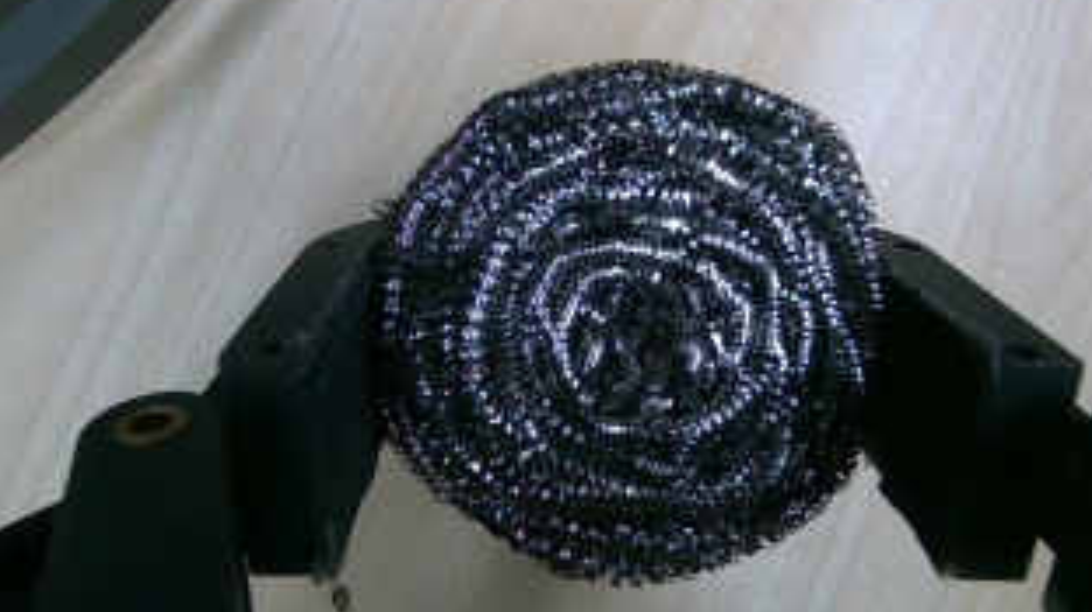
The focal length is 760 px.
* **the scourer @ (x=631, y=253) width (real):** 5.5 cm
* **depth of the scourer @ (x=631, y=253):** 8.1 cm
